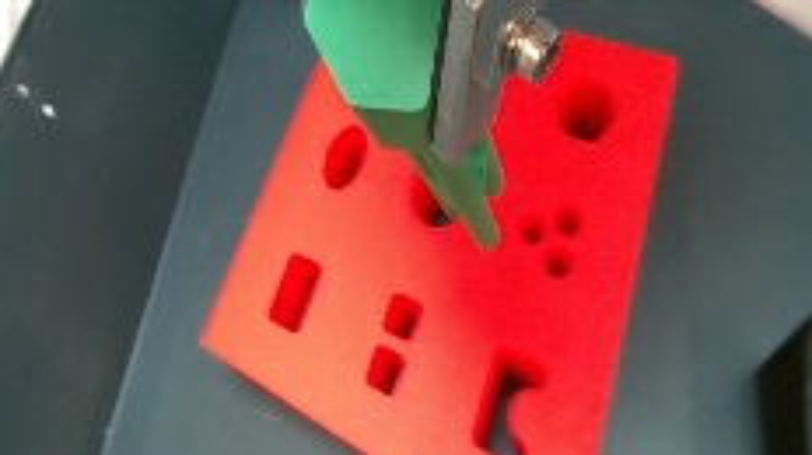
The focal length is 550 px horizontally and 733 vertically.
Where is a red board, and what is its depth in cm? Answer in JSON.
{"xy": [484, 379], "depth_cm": 29.1}
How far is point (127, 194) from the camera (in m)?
0.42
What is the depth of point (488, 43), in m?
0.11
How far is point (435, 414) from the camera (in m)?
0.29
